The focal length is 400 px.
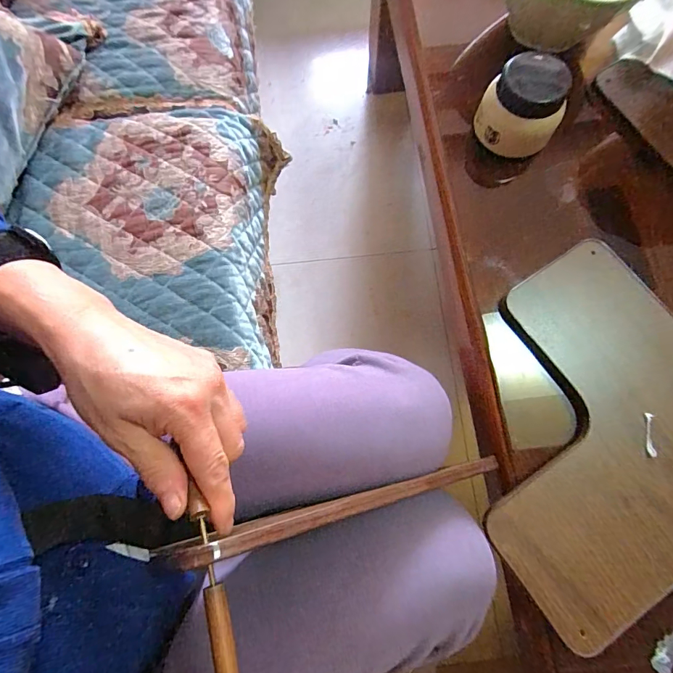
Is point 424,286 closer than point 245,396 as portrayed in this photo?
No

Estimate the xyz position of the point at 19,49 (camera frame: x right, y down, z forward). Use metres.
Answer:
(-0.402, -0.364, 0.510)

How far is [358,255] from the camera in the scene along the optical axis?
3.020 ft

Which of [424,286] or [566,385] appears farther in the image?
[424,286]

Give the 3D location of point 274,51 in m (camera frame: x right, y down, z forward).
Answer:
(-0.170, -0.782, 1.105)

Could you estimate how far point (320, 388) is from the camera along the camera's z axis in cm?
36.1

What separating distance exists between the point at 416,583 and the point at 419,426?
0.380 feet

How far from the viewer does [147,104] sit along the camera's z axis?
591 millimetres

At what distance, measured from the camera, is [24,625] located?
20.2cm

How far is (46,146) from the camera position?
1.814 ft

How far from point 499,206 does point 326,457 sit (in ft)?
1.266

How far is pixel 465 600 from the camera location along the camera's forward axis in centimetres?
29.7

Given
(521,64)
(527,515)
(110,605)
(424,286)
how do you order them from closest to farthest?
1. (110,605)
2. (527,515)
3. (521,64)
4. (424,286)

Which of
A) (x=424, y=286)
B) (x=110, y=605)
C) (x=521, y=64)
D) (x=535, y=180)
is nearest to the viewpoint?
(x=110, y=605)

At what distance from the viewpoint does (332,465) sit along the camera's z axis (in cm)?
33.4

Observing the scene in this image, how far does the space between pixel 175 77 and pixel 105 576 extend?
0.635 meters

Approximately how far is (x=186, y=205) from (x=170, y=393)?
14.89 inches

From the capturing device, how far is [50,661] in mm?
233

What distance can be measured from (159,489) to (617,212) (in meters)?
0.532

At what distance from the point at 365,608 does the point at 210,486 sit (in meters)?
0.157

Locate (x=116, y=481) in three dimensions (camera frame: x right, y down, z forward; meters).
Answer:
(-0.165, 0.109, 0.301)

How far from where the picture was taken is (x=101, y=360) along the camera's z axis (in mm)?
223

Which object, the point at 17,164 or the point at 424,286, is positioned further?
the point at 424,286
